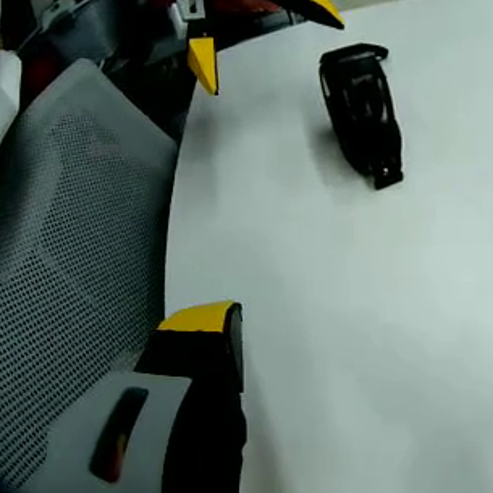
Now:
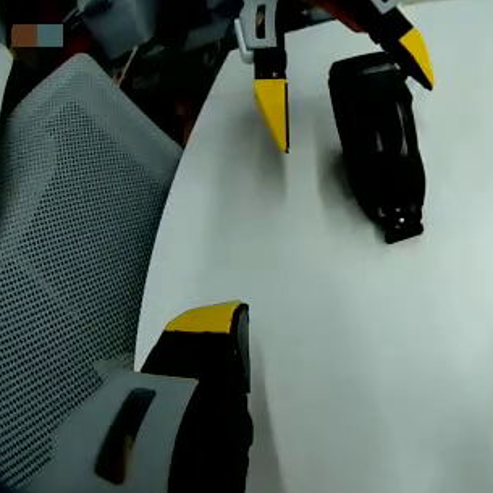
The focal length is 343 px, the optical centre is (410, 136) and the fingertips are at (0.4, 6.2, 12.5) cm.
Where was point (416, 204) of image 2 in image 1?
[395, 157]
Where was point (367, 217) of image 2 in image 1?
[357, 172]
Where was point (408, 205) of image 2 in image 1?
[389, 158]
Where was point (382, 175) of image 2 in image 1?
[368, 137]
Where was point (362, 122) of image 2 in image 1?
[350, 97]
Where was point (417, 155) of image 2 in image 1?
[394, 120]
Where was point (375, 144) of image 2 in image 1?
[365, 111]
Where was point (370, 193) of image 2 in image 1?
[361, 150]
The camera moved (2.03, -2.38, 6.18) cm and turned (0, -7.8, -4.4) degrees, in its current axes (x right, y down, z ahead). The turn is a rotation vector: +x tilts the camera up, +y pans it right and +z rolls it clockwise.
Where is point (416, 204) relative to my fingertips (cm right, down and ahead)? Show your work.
Same point in image 1: (395, 157)
Lens distortion: small
Without the rotation = (395, 157) rotated by (0, 7.8, 4.4) degrees = (440, 158)
Disparity in y = 158 − 204 = -46 px
Pixels from centre = 158 − 136 = 22 px
Depth = (focal length × move down − pixels from centre × move ahead) / disparity = (343 × (-2.38) − 22 × 6.18) / (-46) = (-816.34 − 135.96) / (-46) = -952.3 / (-46) = 20.7 cm
Right of the camera = (x − centre x) × depth / focal length = (416 − 410) × 20.7 / 343 = 0.4 cm
Down from the camera = (y − centre y) × depth / focal length = (204 − 136) × 20.7 / 343 = 4.1 cm
Offset = (right, down, depth) − fingertips = (0.4, 4.1, 20.7) − (0.4, 6.2, 12.5) = (0.0, -2.1, 8.2) cm
Is that point where the fingertips would close? no
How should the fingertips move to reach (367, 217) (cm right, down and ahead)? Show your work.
Same point in image 1: (357, 172)
Lens distortion: small
Without the rotation = (357, 172) rotated by (0, 7.8, 4.4) degrees = (402, 169)
Disparity in y = 169 − 217 = -48 px
Pixels from centre = 169 − 136 = 33 px
Depth = (focal length × move down − pixels from centre × move ahead) / disparity = (343 × (-2.38) − 33 × 6.18) / (-48) = (-816.34 − 203.94) / (-48) = -1020.28 / (-48) = 21.3 cm
Right of the camera = (x − centre x) × depth / focal length = (367 − 410) × 21.3 / 343 = -2.7 cm
Down from the camera = (y − centre y) × depth / focal length = (217 − 136) × 21.3 / 343 = 5.0 cm
Offset = (right, down, depth) − fingertips = (-2.7, 5.0, 21.3) − (0.4, 6.2, 12.5) = (-3.1, -1.2, 8.8) cm
Is that point where the fingertips would close? no
